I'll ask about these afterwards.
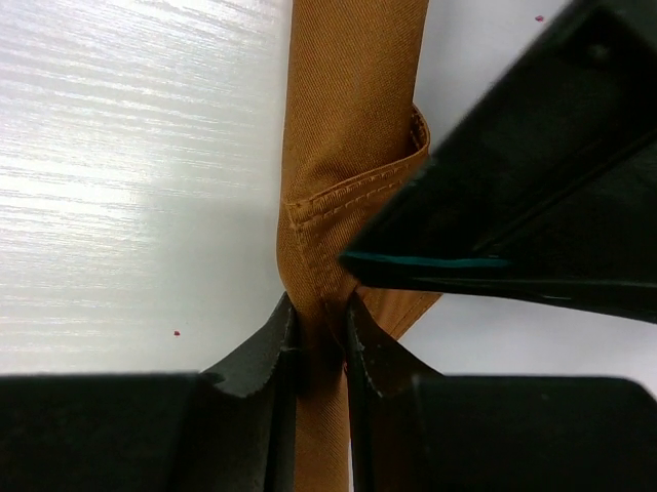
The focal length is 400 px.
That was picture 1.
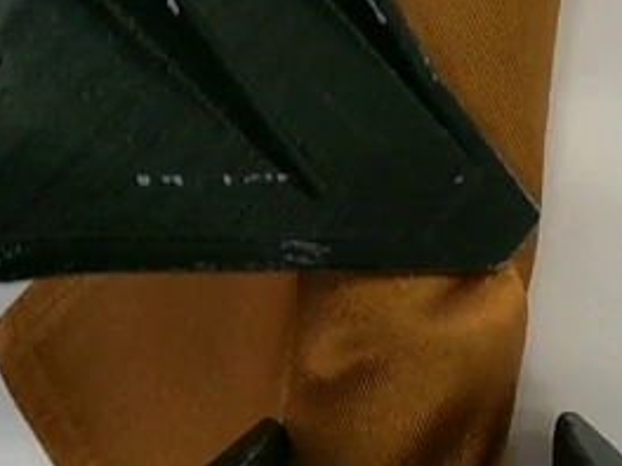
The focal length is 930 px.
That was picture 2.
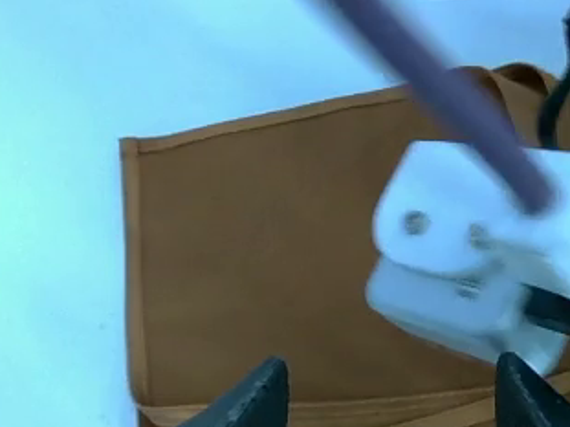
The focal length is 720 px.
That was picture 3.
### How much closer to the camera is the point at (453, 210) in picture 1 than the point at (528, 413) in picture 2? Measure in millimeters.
57 millimetres

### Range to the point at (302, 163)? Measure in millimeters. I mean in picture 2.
roughly 117 millimetres

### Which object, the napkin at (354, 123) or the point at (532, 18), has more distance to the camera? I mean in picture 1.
the point at (532, 18)

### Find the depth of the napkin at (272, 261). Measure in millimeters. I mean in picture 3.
roughly 325 millimetres

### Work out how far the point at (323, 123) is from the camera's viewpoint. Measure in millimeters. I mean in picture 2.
roughly 119 millimetres

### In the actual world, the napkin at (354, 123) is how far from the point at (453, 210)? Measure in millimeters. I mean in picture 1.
roughly 41 millimetres

